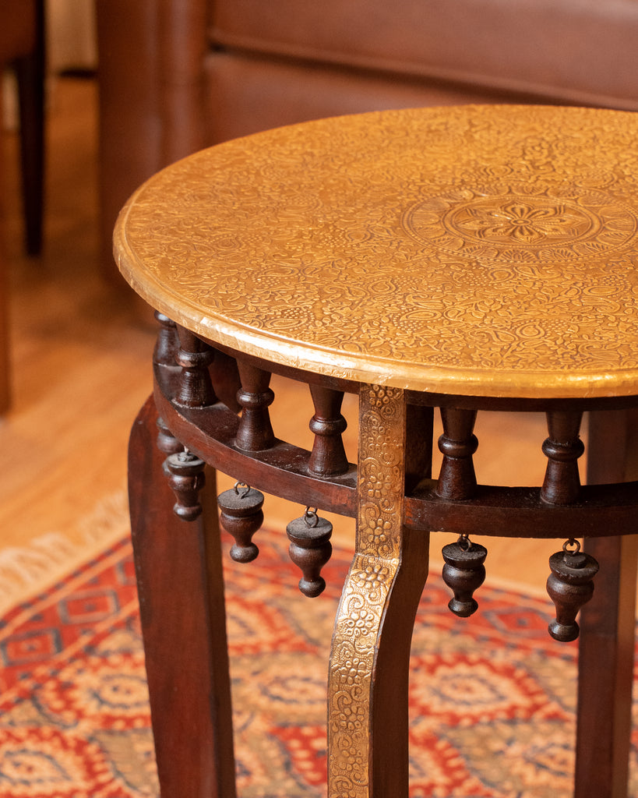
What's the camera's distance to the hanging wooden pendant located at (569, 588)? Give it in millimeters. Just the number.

1069

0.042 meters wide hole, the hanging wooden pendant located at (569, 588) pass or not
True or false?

True.

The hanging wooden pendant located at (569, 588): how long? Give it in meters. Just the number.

0.063

